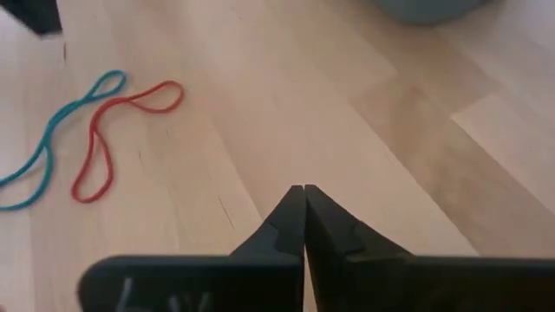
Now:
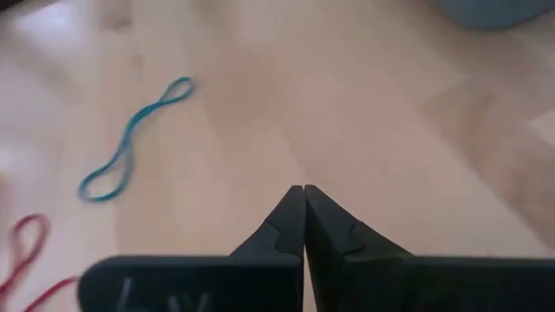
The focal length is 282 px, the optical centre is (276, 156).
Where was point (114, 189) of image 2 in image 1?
[31, 195]
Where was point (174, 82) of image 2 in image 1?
[104, 75]
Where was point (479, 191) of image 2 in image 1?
[406, 184]
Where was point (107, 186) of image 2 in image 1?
[23, 193]
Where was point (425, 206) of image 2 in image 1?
[354, 202]
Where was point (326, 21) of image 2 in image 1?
[267, 13]
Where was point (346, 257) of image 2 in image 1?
on the gripper
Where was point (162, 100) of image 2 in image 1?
[90, 95]
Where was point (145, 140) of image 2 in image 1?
[69, 141]
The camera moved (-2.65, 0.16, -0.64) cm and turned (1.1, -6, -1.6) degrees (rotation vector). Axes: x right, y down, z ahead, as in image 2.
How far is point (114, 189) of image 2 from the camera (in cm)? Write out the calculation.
In image 1: (31, 195)
Lens distortion: small
Without the rotation = (31, 195) rotated by (-1.1, 6, 1.6) degrees = (77, 191)
Disparity in x = 77 - 114 = -37 px
Pixels from centre = 77 - 276 = -199 px
Depth = (focal length × move right - pixels from centre × move ahead) / disparity = (282 × (-2.65) - (-199) × (-0.64)) / (-37) = (-747.3 - 127.36) / (-37) = -874.66 / (-37) = 23.6 cm
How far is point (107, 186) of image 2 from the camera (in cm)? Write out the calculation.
In image 1: (23, 193)
Lens distortion: small
Without the rotation = (23, 193) rotated by (-1.1, 6, 1.6) degrees = (70, 189)
Disparity in x = 70 - 107 = -37 px
Pixels from centre = 70 - 276 = -206 px
Depth = (focal length × move right - pixels from centre × move ahead) / disparity = (282 × (-2.65) - (-206) × (-0.64)) / (-37) = (-747.3 - 131.84) / (-37) = -879.14 / (-37) = 23.8 cm
